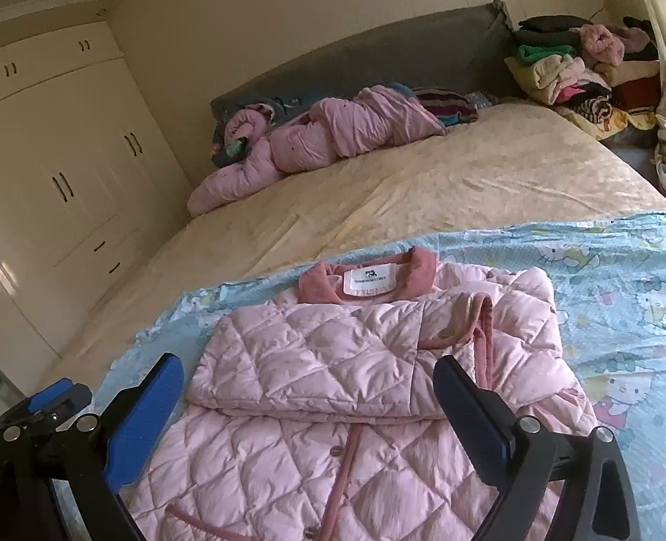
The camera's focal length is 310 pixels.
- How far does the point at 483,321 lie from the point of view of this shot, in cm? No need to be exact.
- ~32 cm
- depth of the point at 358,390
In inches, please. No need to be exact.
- ~12 in
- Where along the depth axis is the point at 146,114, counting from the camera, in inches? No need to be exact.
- ~87 in
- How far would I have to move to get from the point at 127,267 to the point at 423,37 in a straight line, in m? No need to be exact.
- ~2.60 m
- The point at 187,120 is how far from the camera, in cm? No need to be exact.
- ~225 cm
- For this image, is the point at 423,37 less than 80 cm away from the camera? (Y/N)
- N
